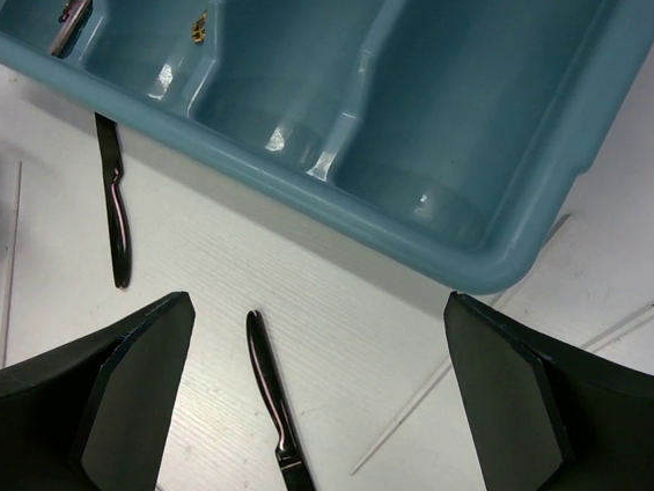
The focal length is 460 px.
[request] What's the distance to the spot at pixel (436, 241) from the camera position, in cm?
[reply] 24.1 centimeters
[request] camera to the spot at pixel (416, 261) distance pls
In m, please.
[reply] 0.240 meters
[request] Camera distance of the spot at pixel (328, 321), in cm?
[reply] 34.0 centimeters
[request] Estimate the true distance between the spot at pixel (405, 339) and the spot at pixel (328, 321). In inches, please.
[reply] 2.3 inches
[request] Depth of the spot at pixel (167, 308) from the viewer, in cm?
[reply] 12.6 centimeters
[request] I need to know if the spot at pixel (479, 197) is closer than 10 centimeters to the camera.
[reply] no
